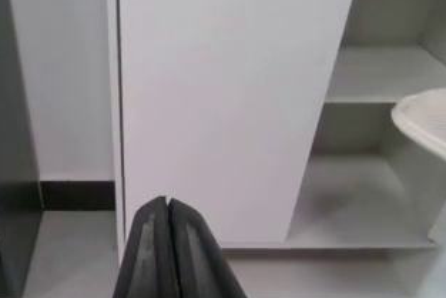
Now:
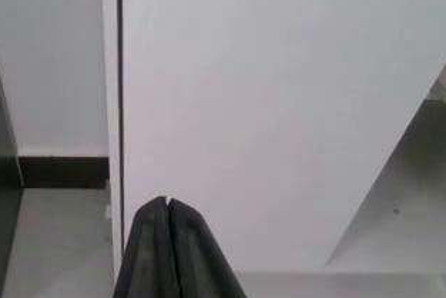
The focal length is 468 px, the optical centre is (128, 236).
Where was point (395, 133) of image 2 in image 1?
[315, 122]
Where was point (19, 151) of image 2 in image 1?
[41, 177]
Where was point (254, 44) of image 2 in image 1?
[206, 58]
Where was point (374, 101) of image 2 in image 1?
[294, 98]
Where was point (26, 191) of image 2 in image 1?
[45, 213]
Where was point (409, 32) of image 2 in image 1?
[307, 47]
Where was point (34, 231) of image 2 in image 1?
[53, 241]
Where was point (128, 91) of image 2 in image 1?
[125, 94]
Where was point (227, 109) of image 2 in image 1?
[193, 105]
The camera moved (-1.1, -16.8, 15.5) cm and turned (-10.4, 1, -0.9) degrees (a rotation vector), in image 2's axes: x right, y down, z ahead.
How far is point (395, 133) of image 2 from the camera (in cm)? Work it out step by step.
Same point in image 1: (315, 122)
Lens distortion: small
Corrected for the turn = (315, 122) rotated by (10.4, -1, 0.9) degrees = (320, 31)
Parallax in y = 31 - 133 = -102 px
Pixels from centre = 31 - 236 = -205 px
Depth = (focal length * move down - pixels from centre * move ahead) / parallax = (468 * (-16.8) - (-205) * 15.5) / (-102) = (-7862.4 - (-3177.5)) / (-102) = -4684.9 / (-102) = 45.9 cm
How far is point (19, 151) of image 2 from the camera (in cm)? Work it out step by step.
Same point in image 1: (41, 177)
Lens distortion: small
Corrected for the turn = (41, 177) rotated by (10.4, -1, 0.9) degrees = (30, 86)
Parallax in y = 86 - 151 = -65 px
Pixels from centre = 86 - 236 = -150 px
Depth = (focal length * move down - pixels from centre * move ahead) / parallax = (468 * (-16.8) - (-150) * 15.5) / (-65) = (-7862.4 - (-2325)) / (-65) = -5537.4 / (-65) = 85.2 cm
